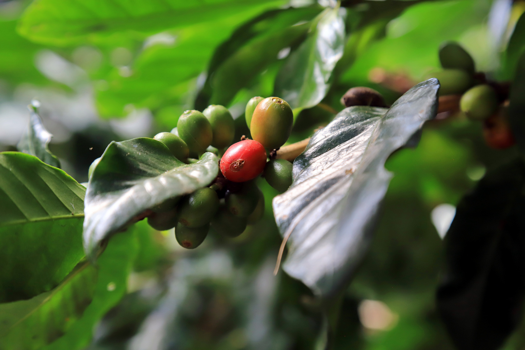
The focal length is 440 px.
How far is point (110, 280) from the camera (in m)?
0.189
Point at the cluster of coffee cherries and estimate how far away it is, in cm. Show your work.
Location: (233, 166)
Edge pixels: (177, 240), (276, 97)
Span in pixels = √((276 - 177)² + (240 - 97)²) = 174 px
Physical span ≈ 5.4 cm
Depth = focal length · physical span / span in pixels = 440 · 5.4 / 174 = 13.7 cm
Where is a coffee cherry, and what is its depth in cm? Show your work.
Location: (272, 122)
Edge pixels: (267, 148), (276, 97)
Span in pixels = √((276 - 267)² + (148 - 97)²) = 52 px
Physical span ≈ 1.6 cm
Depth = focal length · physical span / span in pixels = 440 · 1.6 / 52 = 13.5 cm
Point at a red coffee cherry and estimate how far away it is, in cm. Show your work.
Location: (243, 161)
Edge pixels: (222, 174), (263, 147)
Span in pixels = √((263 - 222)² + (174 - 147)²) = 49 px
Physical span ≈ 1.4 cm
Depth = focal length · physical span / span in pixels = 440 · 1.4 / 49 = 12.6 cm
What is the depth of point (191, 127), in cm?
13.9
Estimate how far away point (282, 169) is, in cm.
13.1
